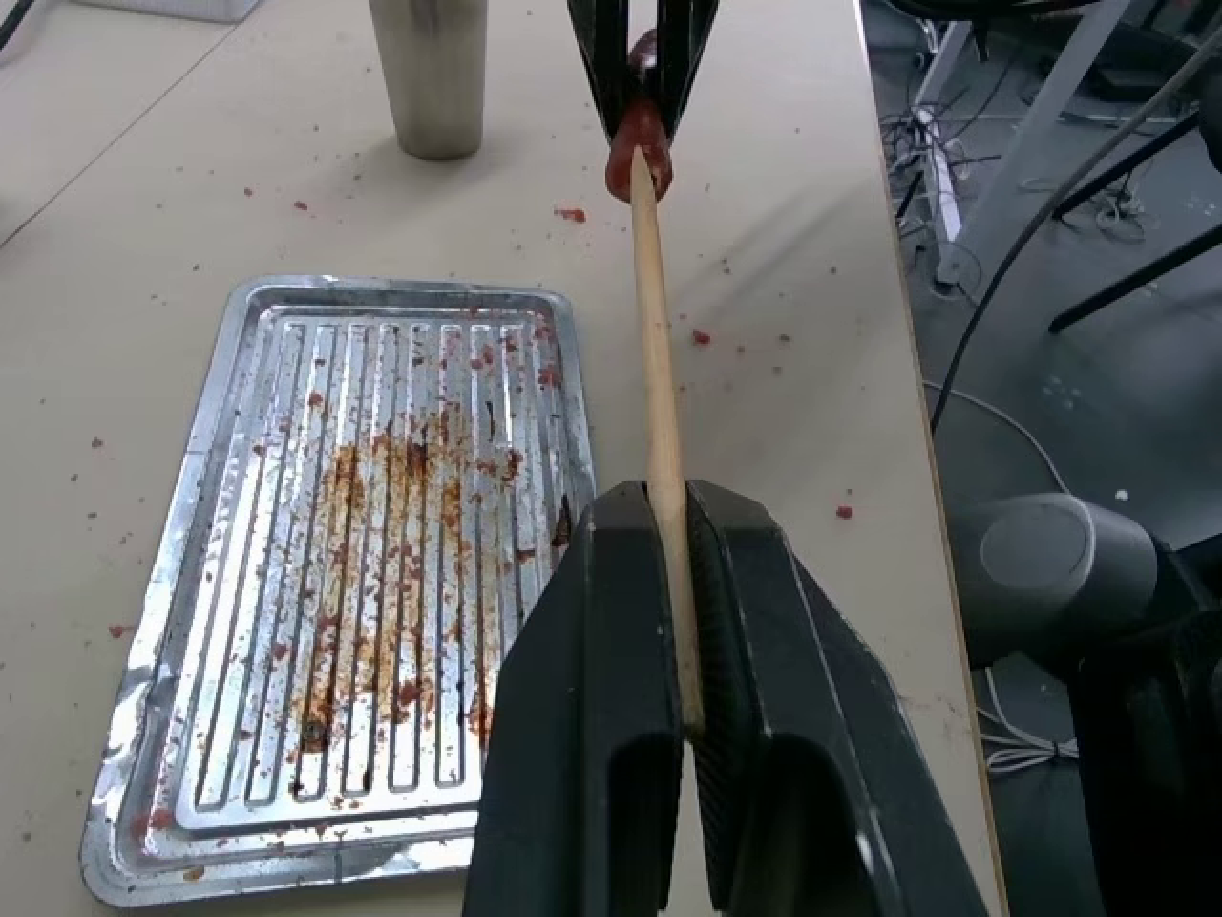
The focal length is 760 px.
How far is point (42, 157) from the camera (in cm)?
38.7
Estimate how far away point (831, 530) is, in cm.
26.5
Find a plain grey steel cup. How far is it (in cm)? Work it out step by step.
Pixel: (430, 79)
Endpoints: (384, 80), (484, 80)
Size in pixels = 484 - 384 = 100 px
Real size ≈ 5.1 cm
Depth = focal length · real size / size in pixels = 760 · 5.1 / 100 = 38.8 cm
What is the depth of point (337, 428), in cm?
27.9
